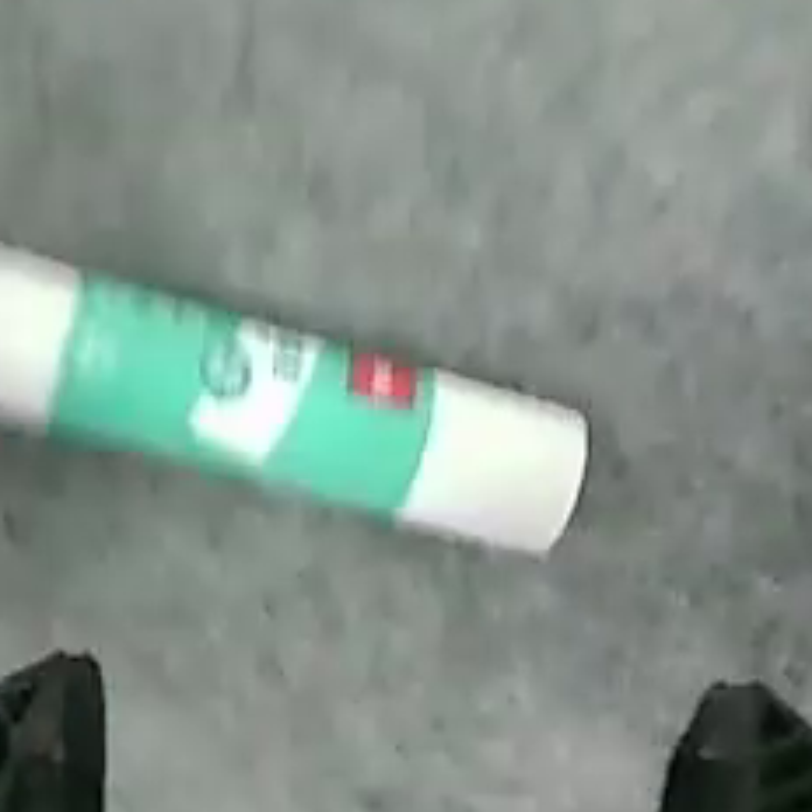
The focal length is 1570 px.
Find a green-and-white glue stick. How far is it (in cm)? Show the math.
Pixel: (271, 400)
Opposite edges: (249, 478), (291, 330)
Span in pixels = sqrt((291 - 249)^2 + (478 - 330)^2) = 154 px
True span ≈ 2.1 cm
Distance from the camera = focal length * true span / span in pixels = 1570 * 2.1 / 154 = 21.4 cm
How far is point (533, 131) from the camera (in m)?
0.228
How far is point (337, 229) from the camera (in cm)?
22.6
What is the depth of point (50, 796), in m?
0.119
